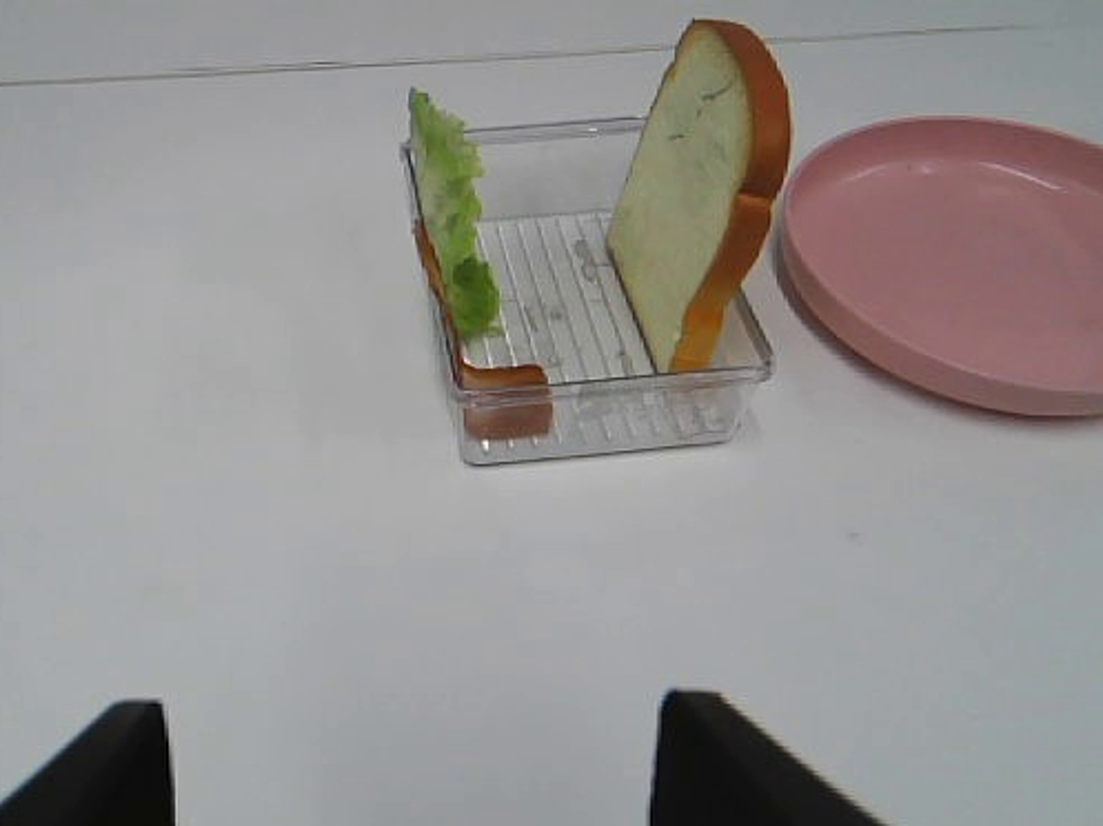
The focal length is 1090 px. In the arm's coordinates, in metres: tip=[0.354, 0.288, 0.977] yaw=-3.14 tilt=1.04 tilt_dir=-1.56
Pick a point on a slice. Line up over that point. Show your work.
Slice: at (689, 227)
Going straight down, the gripper lands: below the image
Offset right in the image ≈ 0.124 m
Offset up in the image ≈ 0.332 m
Image right, in the arm's axes = (cos(yaw), sin(yaw)) = (cos(-3.14), sin(-3.14)) = (-1.000, -0.002)
Image up, in the arm's axes = (-sin(yaw), cos(yaw)) = (0.002, -1.000)
Move = offset right × image right + offset up × image up = 0.124 × (-1.000, -0.002) + 0.332 × (0.002, -1.000) = (-0.123, -0.332) m
Goal = tip + move = (0.354, 0.288) + (-0.123, -0.332) = (0.231, -0.044) m
Length of the move = √((-0.123)² + (-0.332)²) = 0.354 m
Lined up to begin with (within 0.02 m)? 0.354 ≥ 0.02, so no
